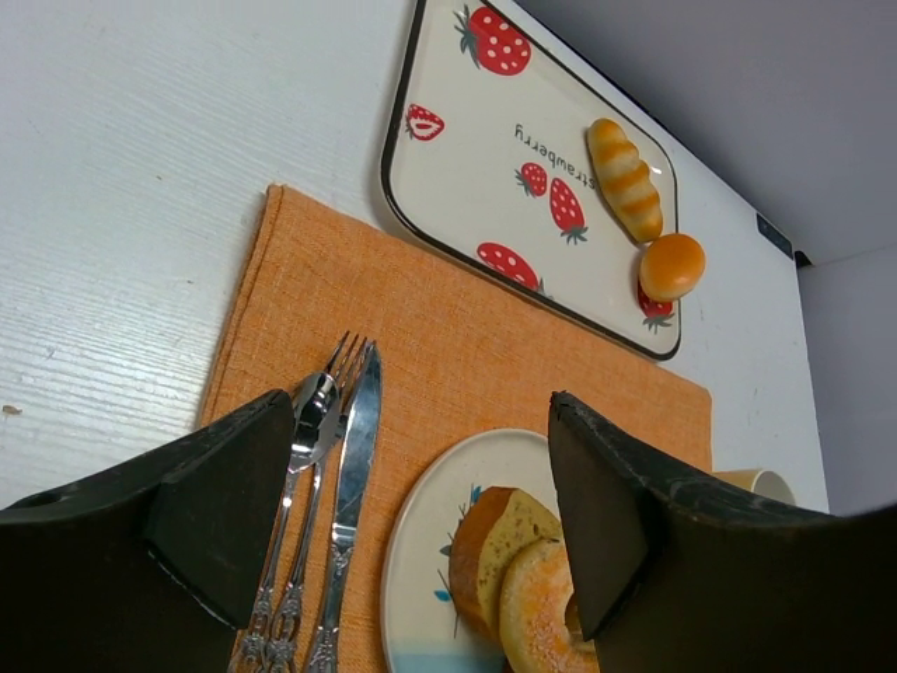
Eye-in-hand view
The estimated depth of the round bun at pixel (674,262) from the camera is fifty-three centimetres.
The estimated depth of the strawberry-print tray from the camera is forty-six centimetres.
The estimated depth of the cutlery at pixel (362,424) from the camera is thirty-three centimetres.
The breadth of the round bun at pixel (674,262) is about seven centimetres.
